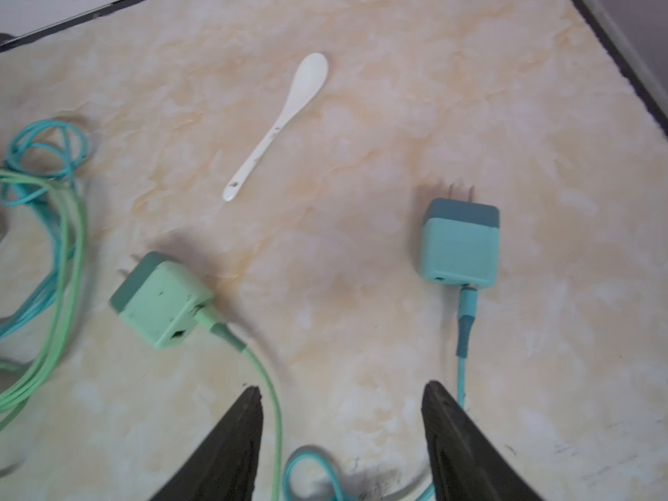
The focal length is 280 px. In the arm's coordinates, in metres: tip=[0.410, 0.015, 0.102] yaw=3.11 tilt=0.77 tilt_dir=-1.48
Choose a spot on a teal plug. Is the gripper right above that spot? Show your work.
Teal plug: at (457, 243)
Going straight down, the gripper lands at: (354, 366)
Error right in the picture ≈ 0.063 m
Error up in the picture ≈ 0.066 m
Picture right, in the arm's axes = (cos(yaw), sin(yaw)) = (cos(3.11), sin(3.11)) = (-1.000, 0.032)
Picture up, in the arm's axes = (-sin(yaw), cos(yaw)) = (-0.032, -1.000)
Move = error right × picture right + error up × picture up = 0.063 × (-1.000, 0.032) + 0.066 × (-0.032, -1.000) = (-0.065, -0.064) m
Target = tip + move = (0.410, 0.015) + (-0.065, -0.064) = (0.345, -0.049) m
Distance to move = √((-0.065)² + (-0.064)²) = 0.091 m
Lined up (within 0.02 m)? 0.091 ≥ 0.02, so no
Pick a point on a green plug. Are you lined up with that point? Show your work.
Green plug: at (161, 299)
Going straight down, the gripper lands at: (354, 366)
Error right in the picture ≈ -0.114 m
Error up in the picture ≈ 0.036 m
Picture right, in the arm's axes = (cos(yaw), sin(yaw)) = (cos(3.11), sin(3.11)) = (-1.000, 0.032)
Picture up, in the arm's axes = (-sin(yaw), cos(yaw)) = (-0.032, -1.000)
Move = error right × picture right + error up × picture up = -0.114 × (-1.000, 0.032) + 0.036 × (-0.032, -1.000) = (0.113, -0.040) m
Target = tip + move = (0.410, 0.015) + (0.113, -0.040) = (0.523, -0.025) m
Distance to move = √(0.113² + (-0.040)²) = 0.120 m
Lined up (within 0.02 m)? 0.120 ≥ 0.02, so no
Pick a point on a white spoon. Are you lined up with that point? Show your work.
White spoon: at (275, 126)
Going straight down, the gripper lands at: (354, 366)
Error right in the picture ≈ -0.057 m
Error up in the picture ≈ 0.162 m
Picture right, in the arm's axes = (cos(yaw), sin(yaw)) = (cos(3.11), sin(3.11)) = (-1.000, 0.032)
Picture up, in the arm's axes = (-sin(yaw), cos(yaw)) = (-0.032, -1.000)
Move = error right × picture right + error up × picture up = -0.057 × (-1.000, 0.032) + 0.162 × (-0.032, -1.000) = (0.052, -0.164) m
Target = tip + move = (0.410, 0.015) + (0.052, -0.164) = (0.462, -0.149) m
Distance to move = √(0.052² + (-0.164)²) = 0.172 m
Lined up (within 0.02 m)? 0.172 ≥ 0.02, so no
